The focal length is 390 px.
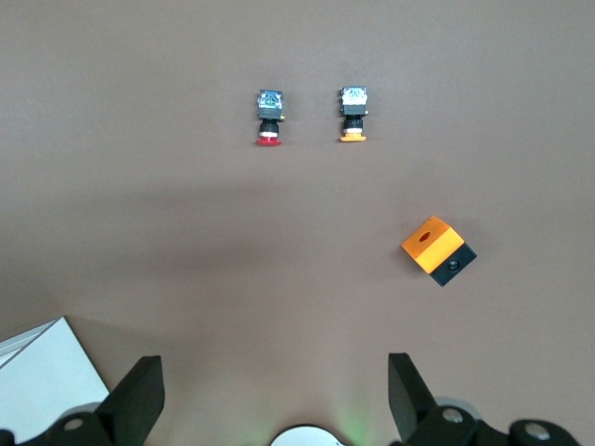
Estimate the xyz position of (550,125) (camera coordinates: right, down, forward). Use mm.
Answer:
(397, -153, 593)

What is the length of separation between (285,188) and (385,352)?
349 mm

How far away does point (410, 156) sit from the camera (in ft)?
1.979

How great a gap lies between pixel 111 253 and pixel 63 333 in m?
0.159

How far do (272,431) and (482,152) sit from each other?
0.632 meters

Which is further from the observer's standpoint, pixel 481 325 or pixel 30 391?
pixel 481 325

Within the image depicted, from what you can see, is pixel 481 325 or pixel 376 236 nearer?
pixel 376 236

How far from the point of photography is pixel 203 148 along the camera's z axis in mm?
597

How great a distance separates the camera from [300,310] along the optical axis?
2.198 feet

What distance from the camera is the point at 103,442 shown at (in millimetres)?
95

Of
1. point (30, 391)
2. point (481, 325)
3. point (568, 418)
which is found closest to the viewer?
point (30, 391)

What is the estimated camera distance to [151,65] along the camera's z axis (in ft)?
1.852

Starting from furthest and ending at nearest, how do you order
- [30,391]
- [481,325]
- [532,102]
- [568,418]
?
[568,418], [481,325], [532,102], [30,391]

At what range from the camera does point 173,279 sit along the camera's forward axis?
2.136 feet

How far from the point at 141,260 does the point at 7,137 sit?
0.898 feet

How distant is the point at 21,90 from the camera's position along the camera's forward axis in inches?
22.50

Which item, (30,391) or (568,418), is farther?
(568,418)

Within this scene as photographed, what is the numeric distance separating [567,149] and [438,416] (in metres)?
0.657

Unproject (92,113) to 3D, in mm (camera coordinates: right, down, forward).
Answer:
(-312, -167, 581)

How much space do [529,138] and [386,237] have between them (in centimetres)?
27.2

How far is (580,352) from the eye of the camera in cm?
69.8

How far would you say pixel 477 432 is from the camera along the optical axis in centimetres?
9.9

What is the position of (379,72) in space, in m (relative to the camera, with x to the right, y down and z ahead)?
(0.122, -0.225, 0.570)
